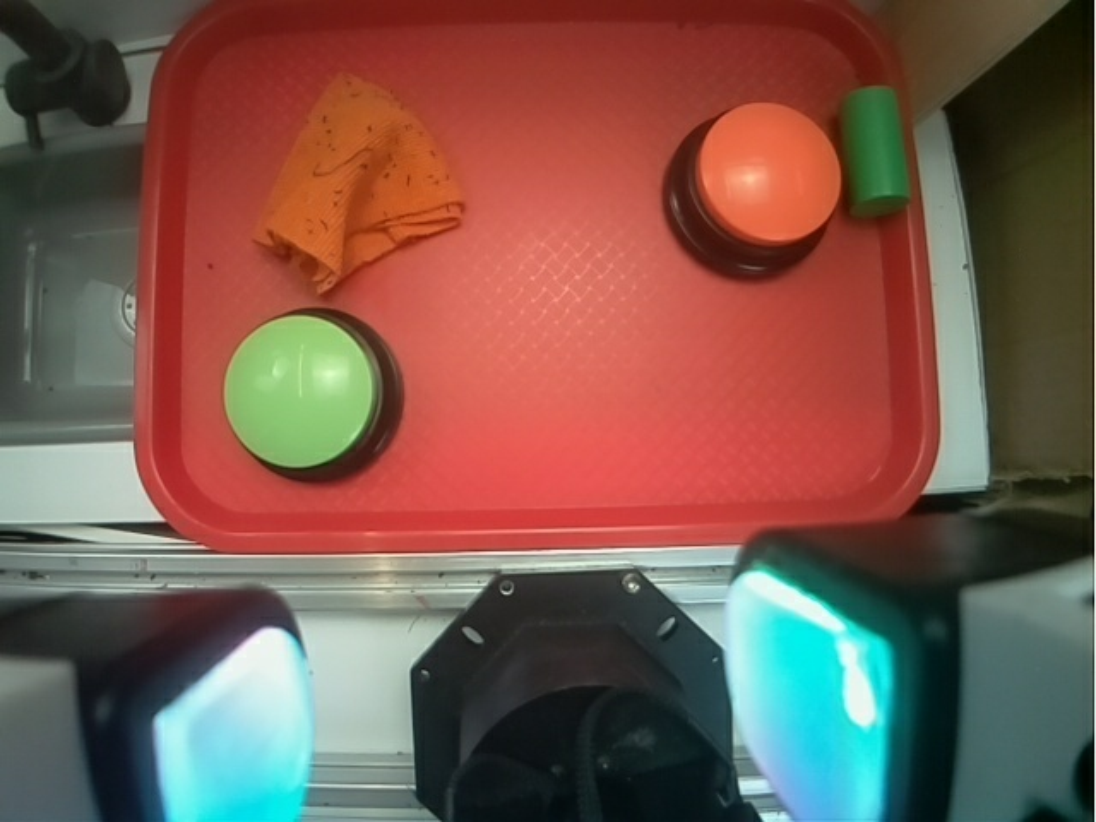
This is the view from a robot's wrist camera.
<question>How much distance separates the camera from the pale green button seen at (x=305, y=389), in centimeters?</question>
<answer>About 26.1 cm from the camera.</answer>
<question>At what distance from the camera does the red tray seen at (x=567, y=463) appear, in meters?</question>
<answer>About 0.297 m.</answer>
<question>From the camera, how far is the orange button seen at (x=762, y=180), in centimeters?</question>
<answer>The camera is 26.8 cm from the orange button seen at (x=762, y=180).</answer>
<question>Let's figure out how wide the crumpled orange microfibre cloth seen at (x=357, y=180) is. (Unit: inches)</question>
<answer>My estimate is 3.9 in.</answer>
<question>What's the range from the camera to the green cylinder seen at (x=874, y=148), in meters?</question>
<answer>Maybe 0.281 m.</answer>
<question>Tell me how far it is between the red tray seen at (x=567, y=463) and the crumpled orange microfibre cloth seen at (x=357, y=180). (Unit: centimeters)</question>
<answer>My estimate is 17.7 cm.</answer>
